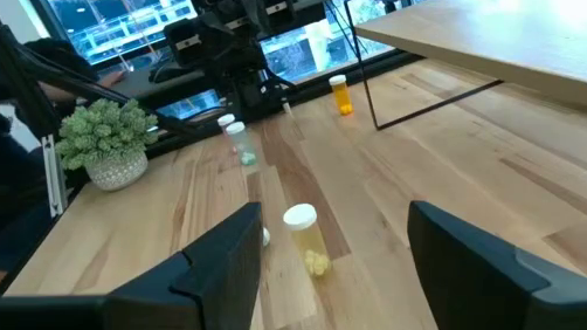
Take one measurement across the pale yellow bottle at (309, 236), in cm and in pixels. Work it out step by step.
True size ≈ 6.4 cm
Edge pixels: (295, 206), (326, 272)
Size in pixels = √((326 − 295)² + (272 − 206)²) = 73 px
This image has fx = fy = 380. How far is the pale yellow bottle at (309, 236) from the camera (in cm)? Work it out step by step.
Distance from the camera = focal length × true size ÷ size in pixels = 380 × 6.4 ÷ 73 = 33.3 cm
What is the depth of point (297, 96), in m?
0.749
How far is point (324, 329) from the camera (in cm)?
27.6
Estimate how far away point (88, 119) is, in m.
0.588
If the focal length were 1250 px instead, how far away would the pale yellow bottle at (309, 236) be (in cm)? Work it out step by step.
Distance from the camera = focal length × true size ÷ size in pixels = 1250 × 6.4 ÷ 73 = 109.6 cm
